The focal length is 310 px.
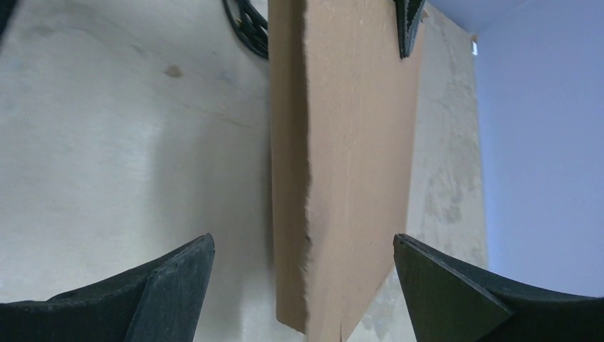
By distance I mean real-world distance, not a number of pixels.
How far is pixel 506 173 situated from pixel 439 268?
0.622 metres

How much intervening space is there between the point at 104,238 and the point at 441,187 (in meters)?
0.488

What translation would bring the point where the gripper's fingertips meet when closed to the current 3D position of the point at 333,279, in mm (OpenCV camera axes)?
(18, 39, 45)

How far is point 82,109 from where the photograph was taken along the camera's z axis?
271 millimetres

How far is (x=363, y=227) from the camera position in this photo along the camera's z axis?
9.28 inches

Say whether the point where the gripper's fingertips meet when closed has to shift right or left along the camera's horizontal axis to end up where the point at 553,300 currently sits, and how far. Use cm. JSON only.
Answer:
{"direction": "right", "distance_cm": 4.7}

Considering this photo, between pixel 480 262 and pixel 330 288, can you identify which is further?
pixel 480 262

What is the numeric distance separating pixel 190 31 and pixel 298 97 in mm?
264

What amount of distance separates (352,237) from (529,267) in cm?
50.0

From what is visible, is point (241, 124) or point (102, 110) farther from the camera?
point (241, 124)

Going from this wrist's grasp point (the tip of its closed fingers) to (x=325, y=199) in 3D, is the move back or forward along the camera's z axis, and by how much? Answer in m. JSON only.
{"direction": "forward", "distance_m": 0.019}

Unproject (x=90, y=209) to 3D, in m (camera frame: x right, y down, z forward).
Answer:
(-0.185, 0.029, 0.260)

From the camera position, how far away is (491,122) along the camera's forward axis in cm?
65.5

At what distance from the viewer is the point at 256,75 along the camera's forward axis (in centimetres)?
37.3

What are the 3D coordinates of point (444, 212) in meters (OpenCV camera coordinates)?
(0.231, 0.063, 0.523)

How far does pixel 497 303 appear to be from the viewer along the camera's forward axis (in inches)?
2.64

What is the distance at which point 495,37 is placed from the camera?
0.693m

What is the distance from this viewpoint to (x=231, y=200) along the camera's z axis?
328mm

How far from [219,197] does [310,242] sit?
18.8cm

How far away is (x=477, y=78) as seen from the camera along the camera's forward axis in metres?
0.704

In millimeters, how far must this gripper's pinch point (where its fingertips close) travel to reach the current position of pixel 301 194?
17

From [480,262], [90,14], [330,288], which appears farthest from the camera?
[480,262]

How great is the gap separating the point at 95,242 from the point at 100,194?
1.60 inches

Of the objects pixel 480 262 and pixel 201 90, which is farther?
pixel 480 262

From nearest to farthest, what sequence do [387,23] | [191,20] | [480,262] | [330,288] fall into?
[330,288], [387,23], [191,20], [480,262]

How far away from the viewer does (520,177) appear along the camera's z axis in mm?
584

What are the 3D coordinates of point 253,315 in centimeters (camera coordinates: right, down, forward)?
(-5.6, 14.4, 31.7)
